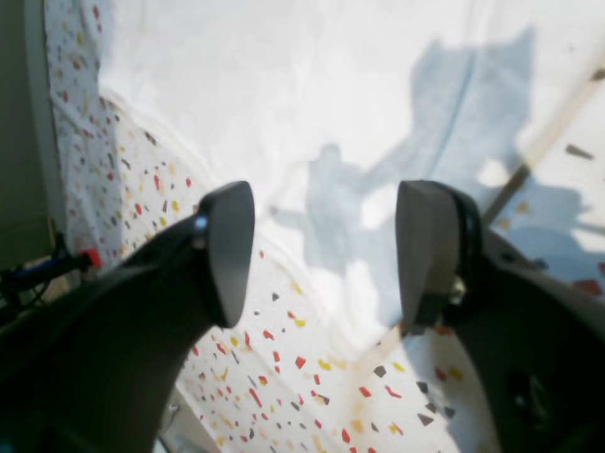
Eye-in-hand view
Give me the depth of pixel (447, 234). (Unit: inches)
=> 3.1 in
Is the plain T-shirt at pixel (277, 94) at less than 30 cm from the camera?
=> yes
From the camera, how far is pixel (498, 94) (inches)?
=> 4.8 in
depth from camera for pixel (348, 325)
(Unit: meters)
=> 0.219 m
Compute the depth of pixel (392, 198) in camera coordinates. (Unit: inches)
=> 6.6 in
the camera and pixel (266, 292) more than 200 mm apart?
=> yes
